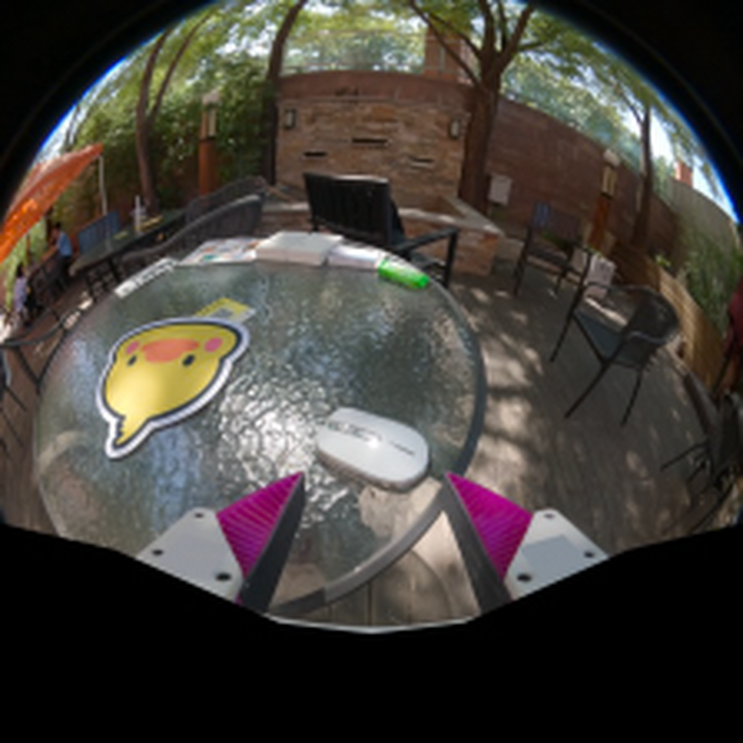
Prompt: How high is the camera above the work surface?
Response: 0.221 meters.

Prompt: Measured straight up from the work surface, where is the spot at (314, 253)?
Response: 0.024 meters.

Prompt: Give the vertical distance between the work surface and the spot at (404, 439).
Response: 0.019 meters.

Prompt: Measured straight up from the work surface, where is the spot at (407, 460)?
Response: 0.016 meters.

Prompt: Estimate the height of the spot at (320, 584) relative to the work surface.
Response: 0.000 meters.

